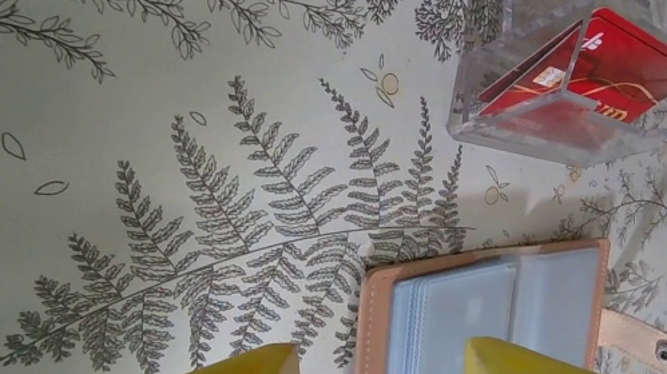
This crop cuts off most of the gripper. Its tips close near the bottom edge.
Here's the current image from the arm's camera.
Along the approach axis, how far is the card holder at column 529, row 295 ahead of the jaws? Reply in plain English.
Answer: Ignoring sideways offset, the card holder at column 529, row 295 is ahead of the fingertips along the approach axis by 11.6 cm.
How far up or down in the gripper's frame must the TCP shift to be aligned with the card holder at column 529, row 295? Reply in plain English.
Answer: For the arm to point straight at the card holder at column 529, row 295, its up/down shift in the gripper's own frame is 7.8 cm down.
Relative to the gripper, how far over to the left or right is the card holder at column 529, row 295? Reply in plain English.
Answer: The left/right gap between the gripper fingers and the card holder at column 529, row 295 measures 6.8 cm right.
